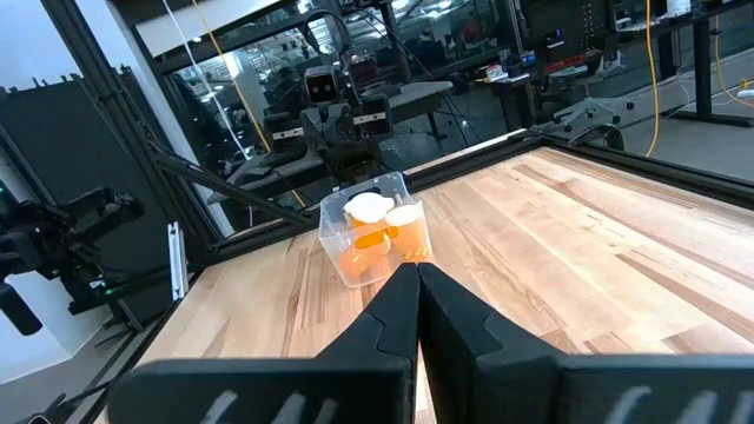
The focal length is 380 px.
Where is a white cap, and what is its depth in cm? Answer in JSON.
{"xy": [368, 206], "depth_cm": 47.5}
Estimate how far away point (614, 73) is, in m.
3.634
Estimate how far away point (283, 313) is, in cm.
49.9
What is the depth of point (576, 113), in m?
3.662
